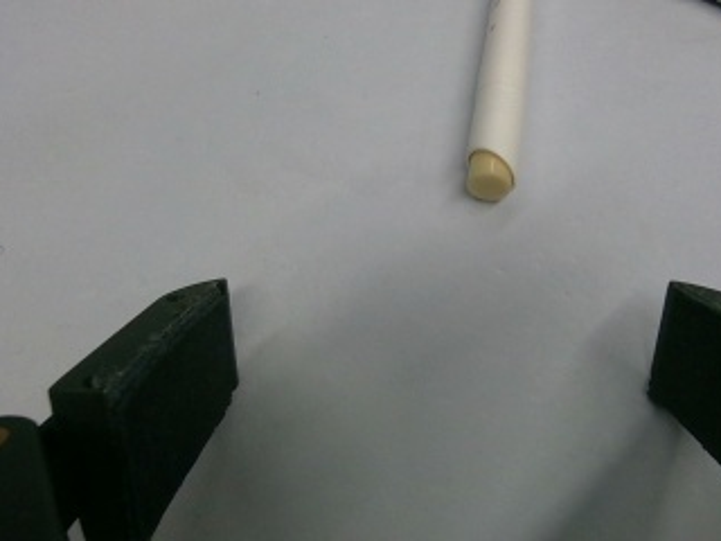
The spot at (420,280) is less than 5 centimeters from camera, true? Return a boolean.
False

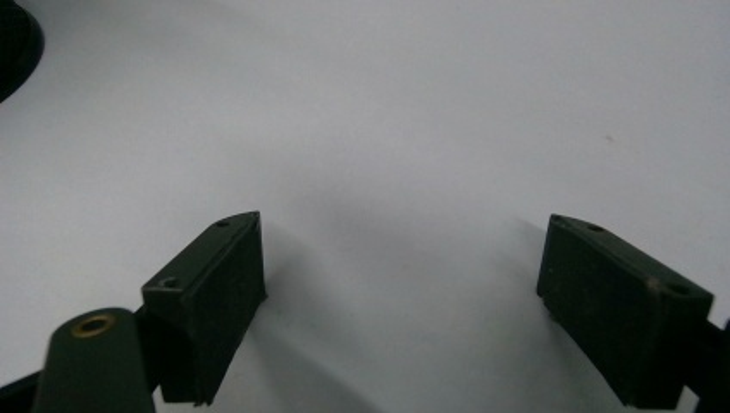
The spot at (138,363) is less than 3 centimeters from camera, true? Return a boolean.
False

